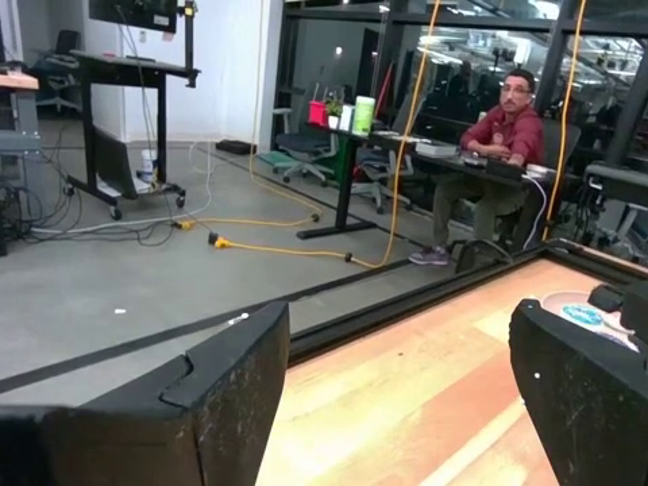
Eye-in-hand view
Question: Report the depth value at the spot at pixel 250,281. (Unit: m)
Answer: 2.206 metres

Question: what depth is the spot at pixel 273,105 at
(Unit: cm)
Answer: 427.8 centimetres

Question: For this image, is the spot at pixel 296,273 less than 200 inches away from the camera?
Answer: Yes

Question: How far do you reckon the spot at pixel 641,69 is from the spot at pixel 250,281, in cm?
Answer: 177.1 centimetres

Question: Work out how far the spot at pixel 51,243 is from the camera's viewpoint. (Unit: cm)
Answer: 235.8 centimetres

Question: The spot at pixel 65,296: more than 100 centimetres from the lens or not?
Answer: Yes

